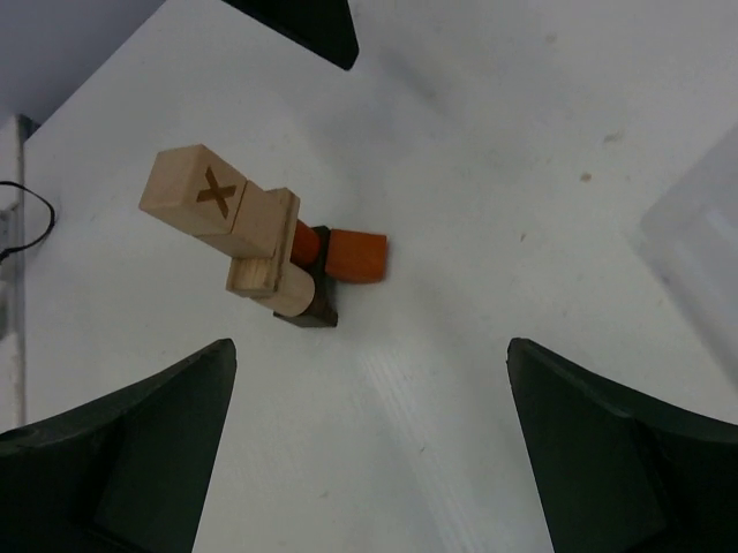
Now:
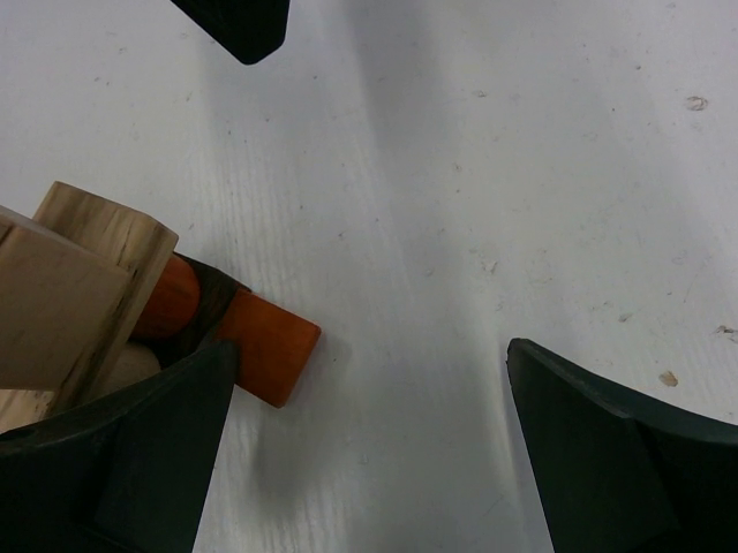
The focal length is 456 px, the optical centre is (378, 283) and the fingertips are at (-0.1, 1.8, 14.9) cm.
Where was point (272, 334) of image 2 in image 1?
[358, 249]
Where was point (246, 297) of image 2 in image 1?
[338, 233]
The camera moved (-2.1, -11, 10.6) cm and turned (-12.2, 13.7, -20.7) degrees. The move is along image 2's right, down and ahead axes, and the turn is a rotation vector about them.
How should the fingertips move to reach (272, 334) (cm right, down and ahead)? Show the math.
Match in image 1: (358, 249)
Lens distortion: small
Corrected for the turn = (358, 249) rotated by (12.2, -13.7, 20.7) degrees = (277, 121)
Parallax in y = 121 − 334 = -213 px
Pixels from centre = 121 − 283 = -162 px
Depth = (focal length × move down − pixels from centre × move ahead) ÷ parallax = (456 × (-11) − (-162) × 10.6) ÷ (-213) = (-5016 − (-1717.2)) ÷ (-213) = -3298.8 ÷ (-213) = 15.5 cm
Right of the camera = (x − centre x) × depth ÷ focal length = (272 − 378) × 15.5 ÷ 456 = -3.6 cm
Down from the camera = (y − centre y) × depth ÷ focal length = (334 − 283) × 15.5 ÷ 456 = 1.7 cm
Offset = (right, down, depth) − fingertips = (-3.6, 1.7, 15.5) − (-0.1, 1.8, 14.9) = (-3.5, -0.1, 0.6) cm
Between the fingers? maybe
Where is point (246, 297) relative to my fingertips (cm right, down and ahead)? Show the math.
Match in image 1: (338, 233)
Lens distortion: small
Corrected for the turn = (338, 233) rotated by (12.2, -13.7, 20.7) degrees = (262, 94)
Parallax in y = 94 − 297 = -203 px
Pixels from centre = 94 − 283 = -189 px
Depth = (focal length × move down − pixels from centre × move ahead) ÷ parallax = (456 × (-11) − (-189) × 10.6) ÷ (-203) = (-5016 − (-2003.4)) ÷ (-203) = -3012.6 ÷ (-203) = 14.8 cm
Right of the camera = (x − centre x) × depth ÷ focal length = (246 − 378) × 14.8 ÷ 456 = -4.3 cm
Down from the camera = (y − centre y) × depth ÷ focal length = (297 − 283) × 14.8 ÷ 456 = 0.5 cm
Offset = (right, down, depth) − fingertips = (-4.3, 0.5, 14.8) − (-0.1, 1.8, 14.9) = (-4.2, -1.3, -0.1) cm
Between the fingers? maybe
